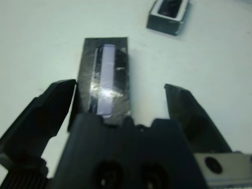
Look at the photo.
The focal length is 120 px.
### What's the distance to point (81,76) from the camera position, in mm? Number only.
118

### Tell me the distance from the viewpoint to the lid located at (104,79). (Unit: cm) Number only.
11.3

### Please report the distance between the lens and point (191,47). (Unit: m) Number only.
0.163

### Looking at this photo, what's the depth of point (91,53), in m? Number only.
0.129

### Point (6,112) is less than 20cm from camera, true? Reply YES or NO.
YES

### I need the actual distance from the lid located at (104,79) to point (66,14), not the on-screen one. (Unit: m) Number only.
0.178

